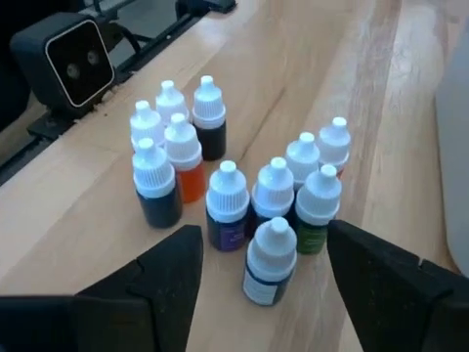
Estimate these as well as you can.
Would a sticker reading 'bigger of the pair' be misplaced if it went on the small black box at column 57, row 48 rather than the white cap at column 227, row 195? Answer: no
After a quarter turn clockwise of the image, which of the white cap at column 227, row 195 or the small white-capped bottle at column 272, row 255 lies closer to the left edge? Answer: the small white-capped bottle
